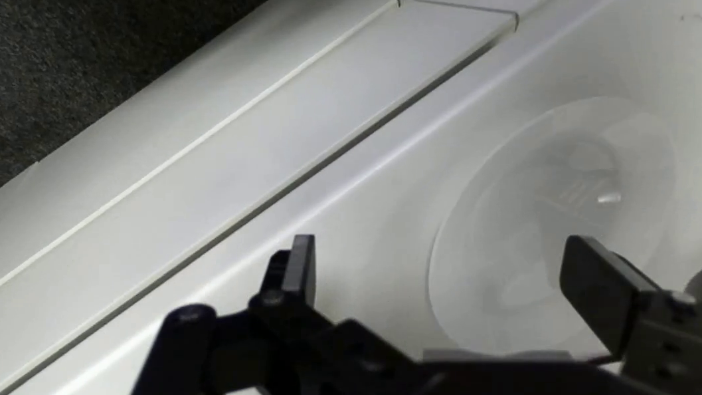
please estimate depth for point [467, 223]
about 28.0 cm
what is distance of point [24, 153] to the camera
about 99.6 cm
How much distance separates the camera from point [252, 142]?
about 37.4 cm
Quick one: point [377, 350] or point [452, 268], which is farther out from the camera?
point [452, 268]
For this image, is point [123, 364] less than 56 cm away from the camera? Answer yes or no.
yes
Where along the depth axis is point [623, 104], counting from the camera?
about 26.7 cm
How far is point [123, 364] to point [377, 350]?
about 20.6 cm
